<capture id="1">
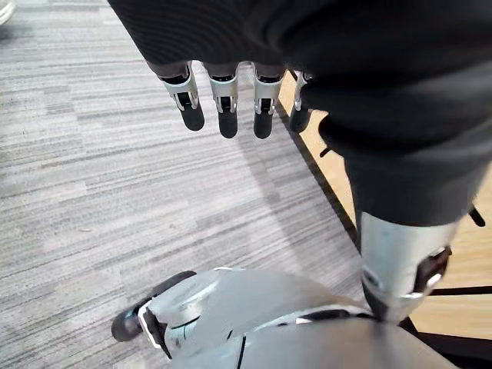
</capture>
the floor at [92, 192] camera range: 58.5 centimeters
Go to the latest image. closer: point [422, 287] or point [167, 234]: point [422, 287]
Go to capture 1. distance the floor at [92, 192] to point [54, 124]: 22.4 centimeters
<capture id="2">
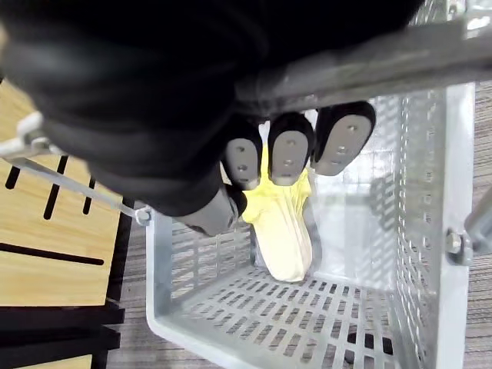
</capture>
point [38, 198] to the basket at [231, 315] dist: 62.6 centimeters
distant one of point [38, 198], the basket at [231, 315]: point [38, 198]
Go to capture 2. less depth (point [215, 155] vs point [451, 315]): point [215, 155]
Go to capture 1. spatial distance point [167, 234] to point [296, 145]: 55.5 centimeters
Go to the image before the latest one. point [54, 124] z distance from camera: 61.9 centimeters
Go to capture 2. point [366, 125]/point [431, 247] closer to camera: point [366, 125]
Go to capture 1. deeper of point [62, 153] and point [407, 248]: point [62, 153]
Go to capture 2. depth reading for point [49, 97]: 4.4 centimeters
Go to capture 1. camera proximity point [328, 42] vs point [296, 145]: point [328, 42]
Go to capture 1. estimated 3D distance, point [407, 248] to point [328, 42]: 7.2 centimeters
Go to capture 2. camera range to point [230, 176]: 10.7 centimeters
